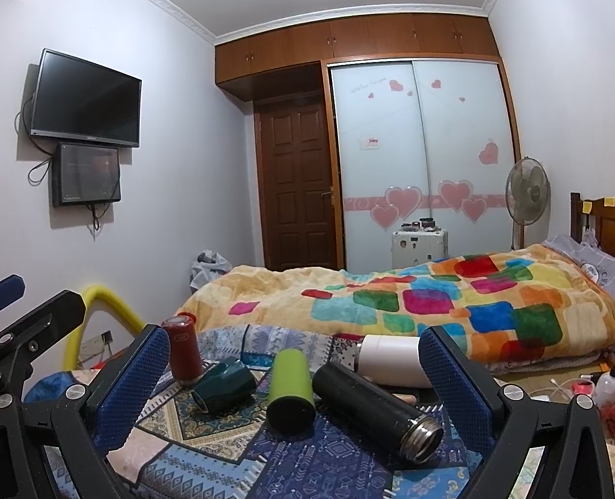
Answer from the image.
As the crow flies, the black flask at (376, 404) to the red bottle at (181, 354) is 0.326 metres.
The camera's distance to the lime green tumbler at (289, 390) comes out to 0.359 metres.
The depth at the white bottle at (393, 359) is 0.418 metres.
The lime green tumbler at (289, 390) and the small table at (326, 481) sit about 0.135 metres from each other.
